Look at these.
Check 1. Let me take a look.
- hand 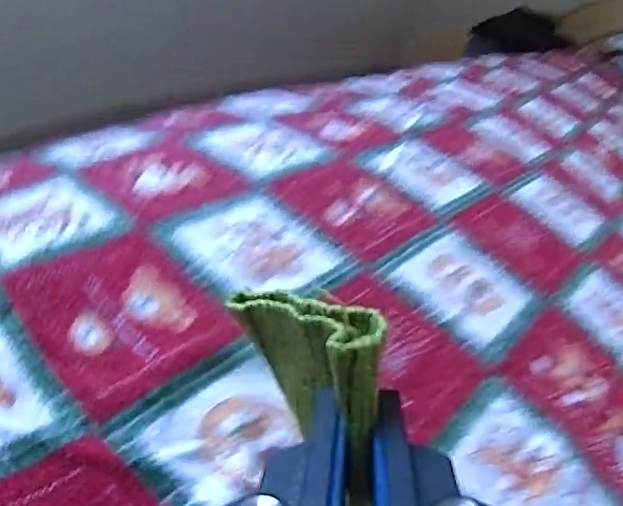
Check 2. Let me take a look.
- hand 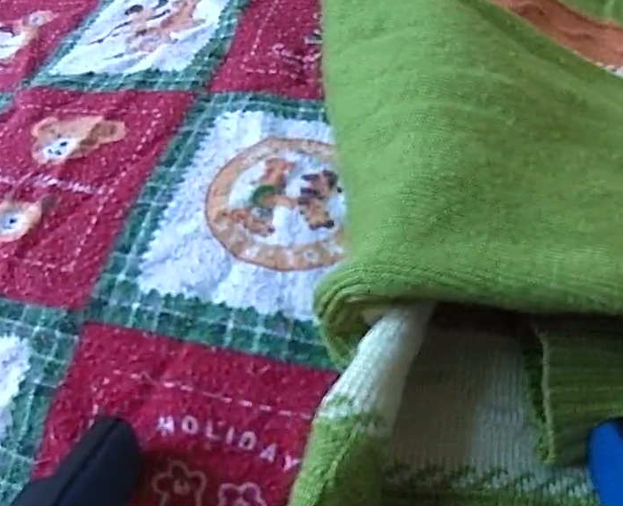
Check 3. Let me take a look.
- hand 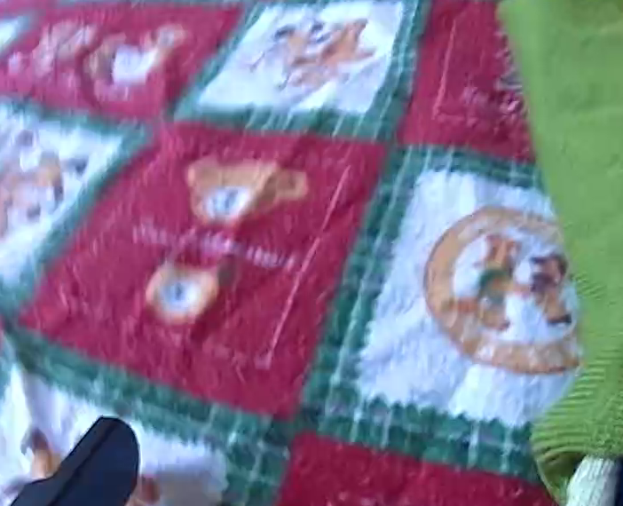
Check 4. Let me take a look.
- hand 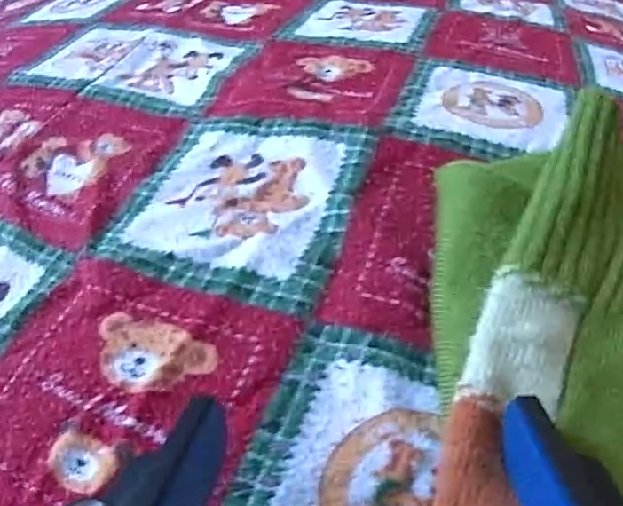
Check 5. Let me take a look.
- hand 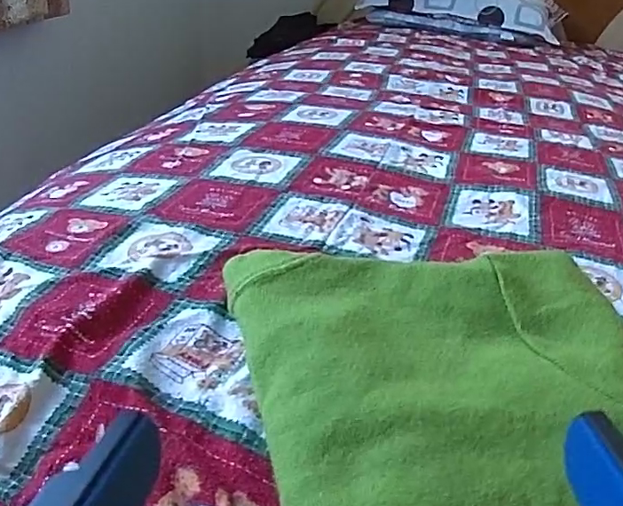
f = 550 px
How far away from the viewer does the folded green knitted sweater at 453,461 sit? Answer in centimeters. Approx. 20.3 cm.
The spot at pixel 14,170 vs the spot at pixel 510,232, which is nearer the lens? The spot at pixel 510,232.
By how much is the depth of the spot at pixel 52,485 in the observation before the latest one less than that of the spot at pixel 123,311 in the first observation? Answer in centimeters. 12.7 cm.
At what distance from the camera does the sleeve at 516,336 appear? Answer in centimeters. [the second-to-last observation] Approx. 12.6 cm.
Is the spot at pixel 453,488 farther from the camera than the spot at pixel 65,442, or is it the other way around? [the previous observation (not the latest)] The spot at pixel 65,442.
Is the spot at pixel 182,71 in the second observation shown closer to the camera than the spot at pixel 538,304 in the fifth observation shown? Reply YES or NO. YES.
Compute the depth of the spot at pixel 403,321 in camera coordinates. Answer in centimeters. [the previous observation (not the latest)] Approx. 16.1 cm.
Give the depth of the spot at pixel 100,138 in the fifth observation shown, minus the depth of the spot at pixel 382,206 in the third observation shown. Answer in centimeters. 145.6 cm.
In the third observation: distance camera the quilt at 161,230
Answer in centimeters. Approx. 16.1 cm.
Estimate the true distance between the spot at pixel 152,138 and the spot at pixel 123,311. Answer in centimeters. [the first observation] Approx. 18.5 cm.
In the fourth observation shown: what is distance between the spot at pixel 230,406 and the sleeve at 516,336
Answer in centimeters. Approx. 7.8 cm.
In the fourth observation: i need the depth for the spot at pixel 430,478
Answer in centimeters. Approx. 12.6 cm.
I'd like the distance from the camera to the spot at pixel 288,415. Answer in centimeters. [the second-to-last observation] Approx. 14.1 cm.
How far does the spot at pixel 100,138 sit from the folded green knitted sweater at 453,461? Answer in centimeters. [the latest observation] Approx. 164.3 cm.
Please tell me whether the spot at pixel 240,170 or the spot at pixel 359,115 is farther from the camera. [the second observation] The spot at pixel 240,170.
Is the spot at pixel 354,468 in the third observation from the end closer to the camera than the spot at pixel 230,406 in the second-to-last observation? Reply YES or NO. YES.
